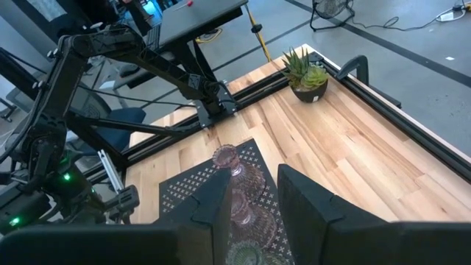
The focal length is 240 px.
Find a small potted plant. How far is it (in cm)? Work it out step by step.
Position in the image: (306, 74)
Edge pixels: (289, 54), (321, 97)
Size in the image = sqrt((321 - 289)^2 + (97 - 54)^2) = 54 px
True size ≈ 14.6 cm
Depth = focal length * true size / size in the image = 240 * 14.6 / 54 = 64.9 cm
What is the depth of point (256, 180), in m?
0.40
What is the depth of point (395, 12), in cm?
230.9
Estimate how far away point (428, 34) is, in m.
1.92
